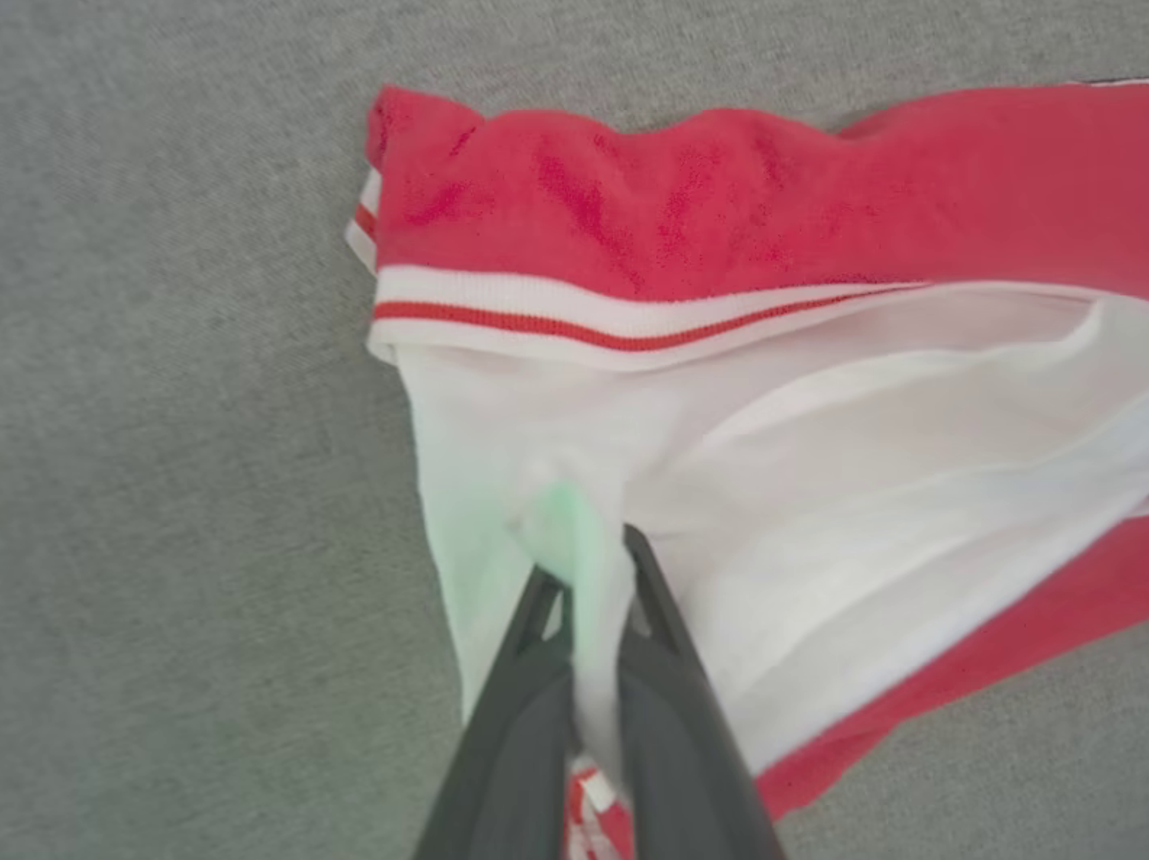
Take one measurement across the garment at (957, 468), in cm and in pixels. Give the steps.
Actual size ~ 14.7 cm
Edge pixels: (941, 96), (968, 691)
Apparent size = sqrt((968 - 941)**2 + (691 - 96)**2) = 596 px
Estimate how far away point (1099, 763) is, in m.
0.194
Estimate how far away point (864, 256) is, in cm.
15.7
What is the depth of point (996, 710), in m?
0.185
